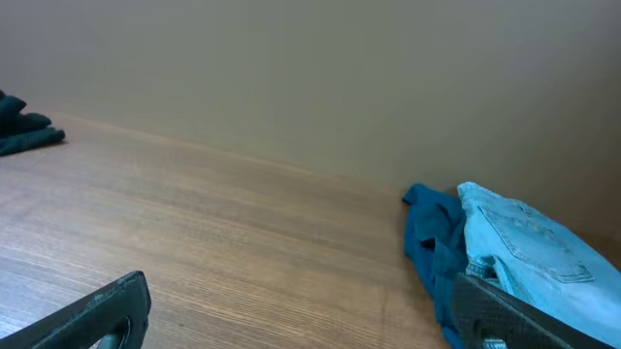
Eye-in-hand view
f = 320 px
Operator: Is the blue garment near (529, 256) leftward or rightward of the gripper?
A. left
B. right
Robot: B. right
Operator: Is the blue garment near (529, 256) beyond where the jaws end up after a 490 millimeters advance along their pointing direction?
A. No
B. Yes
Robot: A. No
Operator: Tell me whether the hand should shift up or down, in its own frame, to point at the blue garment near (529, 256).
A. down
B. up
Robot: A. down
